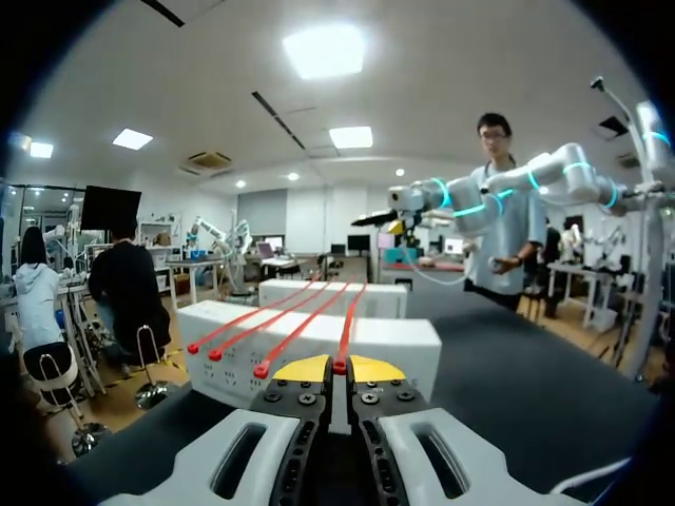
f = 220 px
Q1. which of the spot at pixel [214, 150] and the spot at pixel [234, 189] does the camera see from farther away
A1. the spot at pixel [234, 189]

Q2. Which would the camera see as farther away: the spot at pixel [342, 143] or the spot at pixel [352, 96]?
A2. the spot at pixel [342, 143]

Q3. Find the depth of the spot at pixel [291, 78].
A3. 5.4 ft

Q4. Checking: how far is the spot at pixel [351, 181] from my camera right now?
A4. 16.3 ft

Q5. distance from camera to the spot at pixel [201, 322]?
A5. 0.6 ft

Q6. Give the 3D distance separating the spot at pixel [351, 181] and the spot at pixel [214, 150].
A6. 10.1 ft

